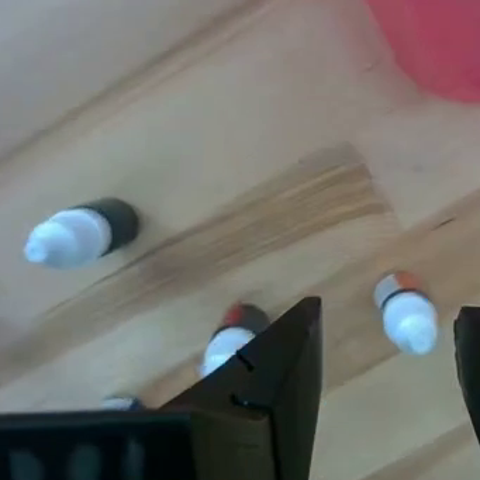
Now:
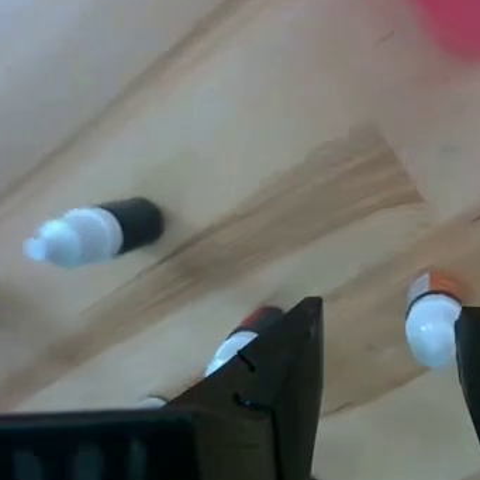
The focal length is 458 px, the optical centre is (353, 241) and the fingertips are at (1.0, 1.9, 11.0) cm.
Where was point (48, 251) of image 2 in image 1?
[47, 253]
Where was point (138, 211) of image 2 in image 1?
[120, 214]
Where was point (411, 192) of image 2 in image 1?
[378, 204]
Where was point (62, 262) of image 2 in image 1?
[58, 263]
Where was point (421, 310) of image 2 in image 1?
[396, 307]
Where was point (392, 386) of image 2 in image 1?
[355, 374]
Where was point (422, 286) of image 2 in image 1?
[391, 285]
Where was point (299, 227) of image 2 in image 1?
[276, 232]
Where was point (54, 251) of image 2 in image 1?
[52, 253]
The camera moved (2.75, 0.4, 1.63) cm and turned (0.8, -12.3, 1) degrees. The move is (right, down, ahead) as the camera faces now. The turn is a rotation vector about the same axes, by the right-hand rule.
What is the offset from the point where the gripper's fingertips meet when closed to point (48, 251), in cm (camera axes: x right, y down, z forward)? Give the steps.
In image 1: (47, 253)
Lens distortion: small
Without the rotation = (47, 253) rotated by (-0.8, 12.3, -1) degrees = (173, 262)
Shift in x = 173 - 48 = 125 px
Pixels from centre = 173 - 353 = -180 px
Depth = (focal length * move right - pixels from centre * move ahead) / shift = (458 * 2.75 - (-180) * 1.63) / 125 = (1259.5 - (-293.4)) / 125 = 1552.9 / 125 = 12.4 cm
Right of the camera = (x - centre x) * depth / focal length = (48 - 353) * 12.4 / 458 = -8.3 cm
Down from the camera = (y - centre y) * depth / focal length = (251 - 241) * 12.4 / 458 = 0.3 cm
From the fingertips = (right, down, depth) - fingertips = (-8.3, 0.3, 12.4) - (1.0, 1.9, 11.0) = (-9.3, -1.6, 1.4) cm
If I closed now, would that point be between the fingertips? no
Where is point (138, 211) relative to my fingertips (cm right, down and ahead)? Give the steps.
In image 1: (120, 214)
Lens distortion: small
Without the rotation = (120, 214) rotated by (-0.8, 12.3, -1) degrees = (233, 225)
Shift in x = 233 - 138 = 95 px
Pixels from centre = 233 - 353 = -120 px
Depth = (focal length * move right - pixels from centre * move ahead) / shift = (458 * 2.75 - (-120) * 1.63) / 95 = (1259.5 - (-195.6)) / 95 = 1455.1 / 95 = 15.3 cm
Right of the camera = (x - centre x) * depth / focal length = (138 - 353) * 15.3 / 458 = -7.2 cm
Down from the camera = (y - centre y) * depth / focal length = (211 - 241) * 15.3 / 458 = -1.0 cm
From the fingertips = (right, down, depth) - fingertips = (-7.2, -1.0, 15.3) - (1.0, 1.9, 11.0) = (-8.2, -2.9, 4.3) cm
If I closed now, would that point be between the fingertips? no
